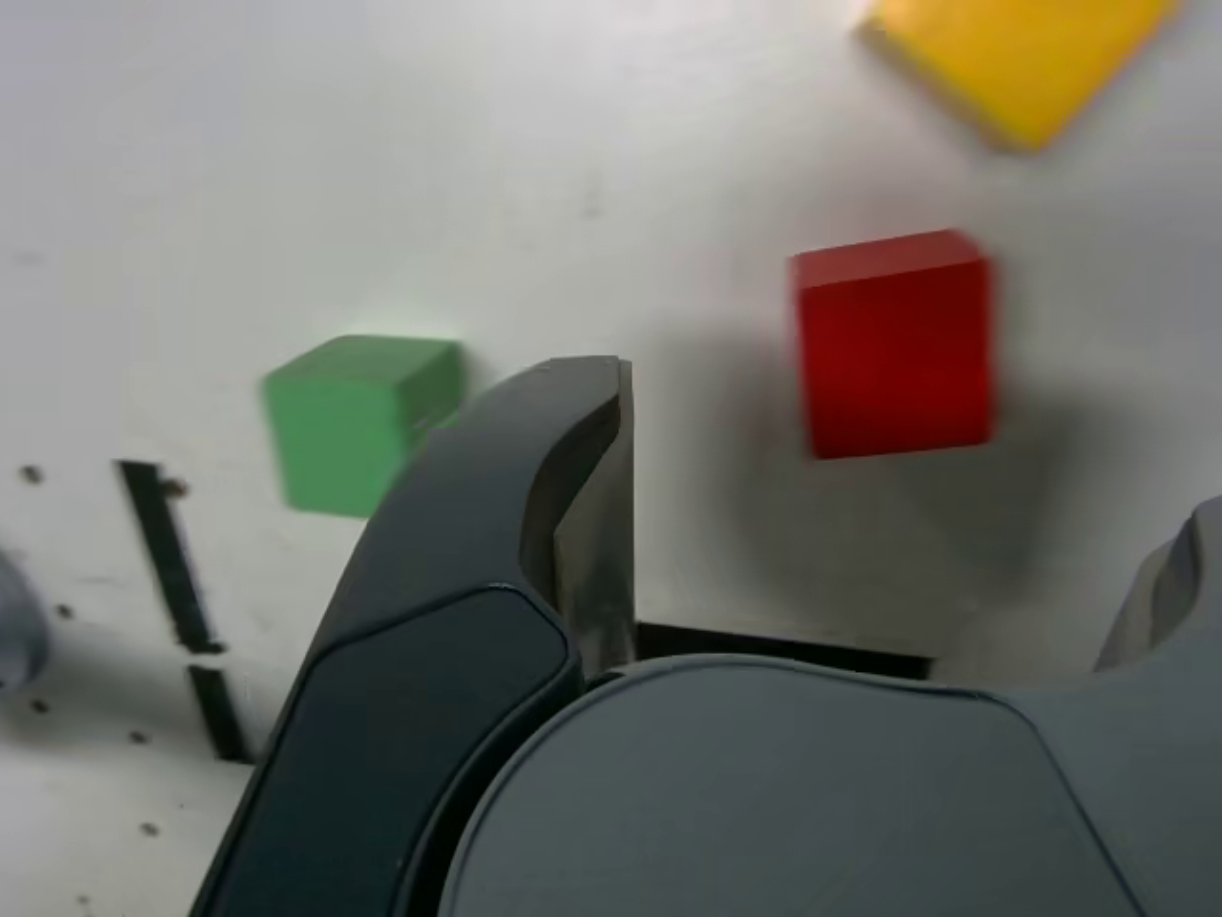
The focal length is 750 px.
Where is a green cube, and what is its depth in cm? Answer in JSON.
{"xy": [354, 405], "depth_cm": 19.4}
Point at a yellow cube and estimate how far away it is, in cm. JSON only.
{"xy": [1024, 62], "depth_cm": 14.2}
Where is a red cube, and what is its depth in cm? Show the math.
Location: (892, 310)
Edges: (800, 354), (990, 334)
Span in pixels = sqrt((990 - 800)**2 + (354 - 334)**2) = 191 px
Physical span ~ 3.8 cm
Distance = focal length * physical span / span in pixels = 750 * 3.8 / 191 = 14.9 cm
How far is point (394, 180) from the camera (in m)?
0.20
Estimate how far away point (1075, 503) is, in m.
0.20
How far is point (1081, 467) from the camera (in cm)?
19.4
